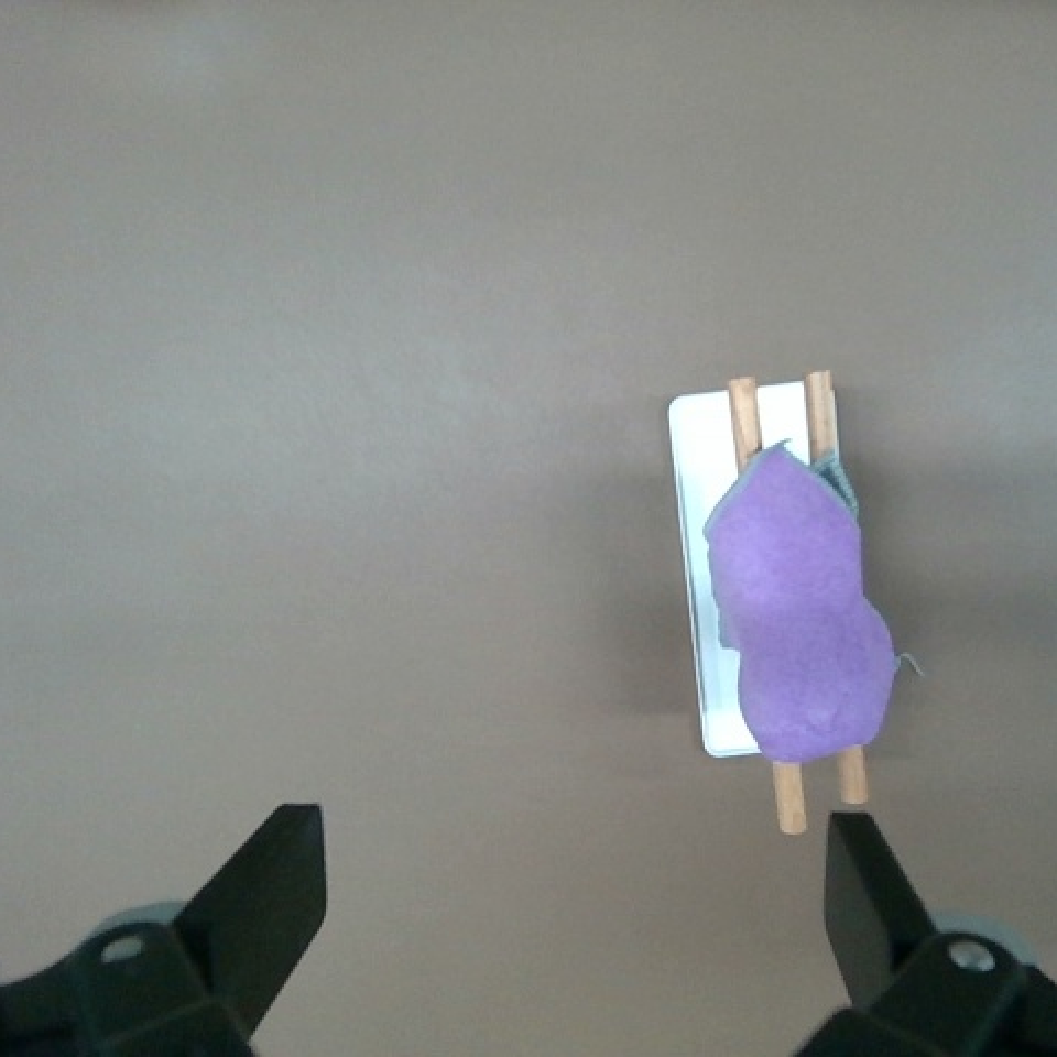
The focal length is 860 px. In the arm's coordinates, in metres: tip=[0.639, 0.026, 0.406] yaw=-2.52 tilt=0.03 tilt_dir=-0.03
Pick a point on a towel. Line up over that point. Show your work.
Towel: at (802, 619)
Going straight down, the gripper lands at: (633, 588)
Offset right in the picture ≈ 0.091 m
Offset up in the picture ≈ -0.002 m
Picture right, in the arm's axes = (cos(yaw), sin(yaw)) = (cos(-2.52), sin(-2.52)) = (-0.813, -0.582)
Picture up, in the arm's axes = (-sin(yaw), cos(yaw)) = (0.582, -0.813)
Move = offset right * picture right + offset up * picture up = 0.091 * (-0.813, -0.582) + (-0.002) * (0.582, -0.813) = (-0.075, -0.051) m
Target = tip + move = (0.639, 0.026) + (-0.075, -0.051) = (0.564, -0.025) m
Length of the move = sqrt((-0.075)^2 + (-0.051)^2) = 0.091 m
Lined up before moving (within 0.02 m)? 0.091 >= 0.02, so no
